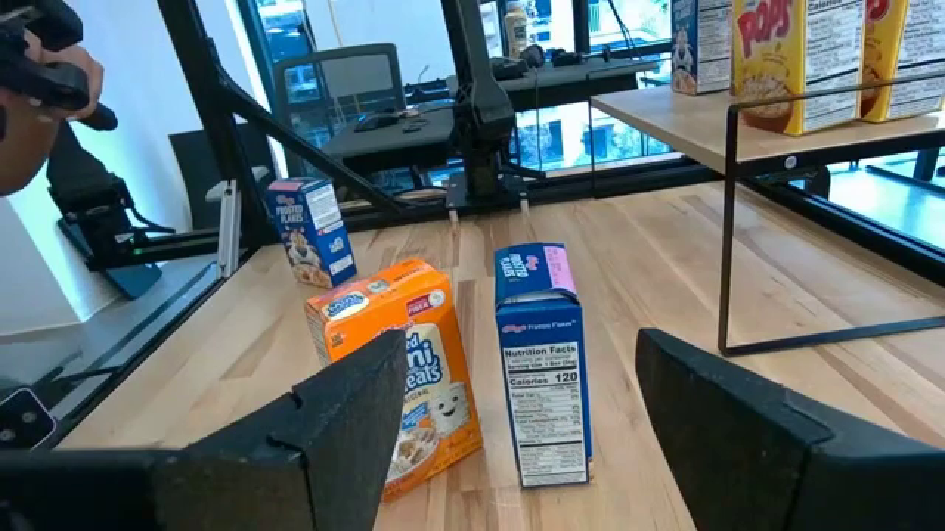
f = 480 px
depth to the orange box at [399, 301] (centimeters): 25.5
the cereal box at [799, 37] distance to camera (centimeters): 30.0
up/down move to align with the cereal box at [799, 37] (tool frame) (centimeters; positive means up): 8.6
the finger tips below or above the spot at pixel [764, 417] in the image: above
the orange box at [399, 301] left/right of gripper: left
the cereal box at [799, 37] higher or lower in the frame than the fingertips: higher
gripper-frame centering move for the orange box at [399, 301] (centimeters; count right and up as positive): -5.5, -5.1
